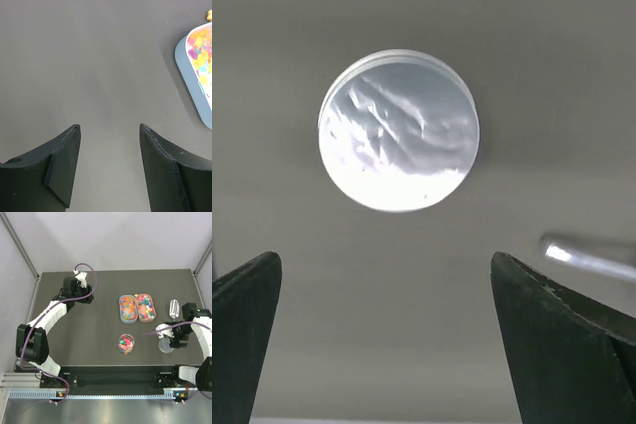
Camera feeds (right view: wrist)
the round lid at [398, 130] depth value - 20.6 cm
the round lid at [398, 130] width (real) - 8.2 cm
